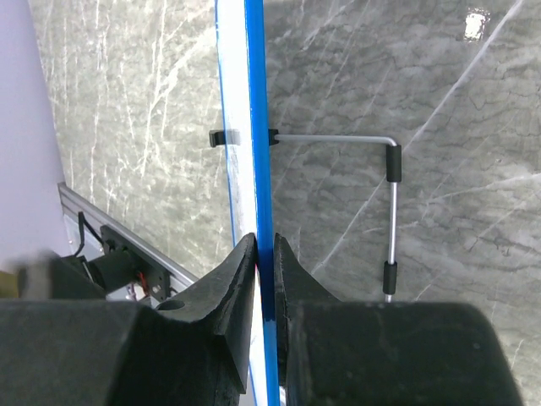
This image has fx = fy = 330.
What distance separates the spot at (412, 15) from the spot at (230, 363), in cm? It comes to 22.8 cm.
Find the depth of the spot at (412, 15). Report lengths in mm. It's 207 mm away.
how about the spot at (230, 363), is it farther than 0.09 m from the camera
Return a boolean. false
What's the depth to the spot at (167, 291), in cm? Estimated at 52.0 cm.
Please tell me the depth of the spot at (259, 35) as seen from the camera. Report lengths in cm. The spot at (259, 35) sits about 10.3 cm away.
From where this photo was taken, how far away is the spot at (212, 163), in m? It's roughly 0.370 m from the lens.
